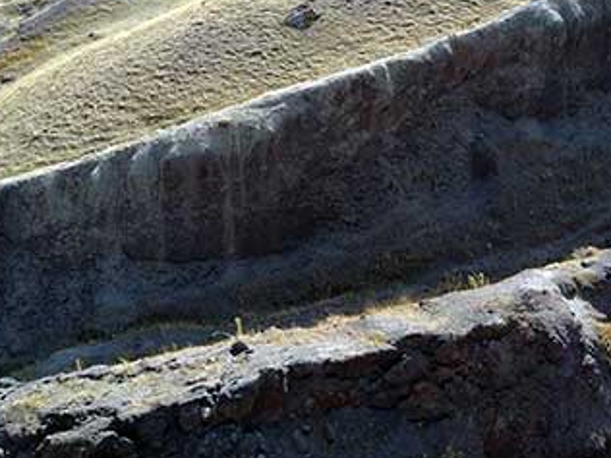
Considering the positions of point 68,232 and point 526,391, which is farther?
point 68,232

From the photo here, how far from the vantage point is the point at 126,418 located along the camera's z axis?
15.6 metres

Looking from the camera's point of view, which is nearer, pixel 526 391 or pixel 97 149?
pixel 526 391

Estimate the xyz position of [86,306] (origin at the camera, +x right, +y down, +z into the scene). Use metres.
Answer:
(-4.36, 1.53, 19.95)

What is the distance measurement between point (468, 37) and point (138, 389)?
1064 cm

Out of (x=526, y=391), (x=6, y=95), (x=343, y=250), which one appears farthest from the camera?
(x=6, y=95)

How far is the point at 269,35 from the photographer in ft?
79.4

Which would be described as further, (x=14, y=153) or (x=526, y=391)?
(x=14, y=153)

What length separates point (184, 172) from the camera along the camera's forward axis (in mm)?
20230

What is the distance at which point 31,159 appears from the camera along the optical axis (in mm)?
22417

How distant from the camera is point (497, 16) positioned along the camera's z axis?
73.0 ft

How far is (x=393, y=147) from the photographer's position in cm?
2105

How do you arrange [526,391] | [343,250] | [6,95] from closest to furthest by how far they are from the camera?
[526,391] < [343,250] < [6,95]

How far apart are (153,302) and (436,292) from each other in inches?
221

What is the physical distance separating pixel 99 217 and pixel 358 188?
5.39m

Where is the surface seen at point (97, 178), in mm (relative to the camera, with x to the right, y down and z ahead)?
(-4275, -1046, 20501)

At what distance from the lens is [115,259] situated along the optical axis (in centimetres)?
2040

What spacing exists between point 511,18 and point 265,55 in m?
5.93

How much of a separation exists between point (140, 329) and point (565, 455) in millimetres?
8300

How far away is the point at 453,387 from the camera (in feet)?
54.0

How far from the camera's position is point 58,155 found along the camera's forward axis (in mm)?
22286

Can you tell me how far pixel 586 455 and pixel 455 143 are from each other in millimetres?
7579

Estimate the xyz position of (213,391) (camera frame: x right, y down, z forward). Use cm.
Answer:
(-145, 257, 1587)
